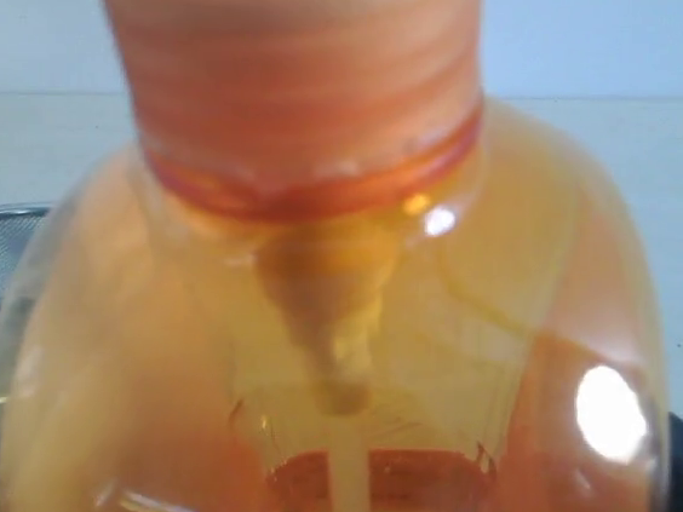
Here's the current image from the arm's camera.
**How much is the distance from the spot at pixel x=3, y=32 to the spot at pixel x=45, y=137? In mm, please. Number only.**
114

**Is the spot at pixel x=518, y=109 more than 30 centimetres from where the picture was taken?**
yes

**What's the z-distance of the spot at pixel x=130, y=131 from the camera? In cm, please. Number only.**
49

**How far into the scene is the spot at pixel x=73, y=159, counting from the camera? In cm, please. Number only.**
46

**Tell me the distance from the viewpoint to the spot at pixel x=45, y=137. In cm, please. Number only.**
49

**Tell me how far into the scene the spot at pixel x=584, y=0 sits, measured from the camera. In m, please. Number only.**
0.42

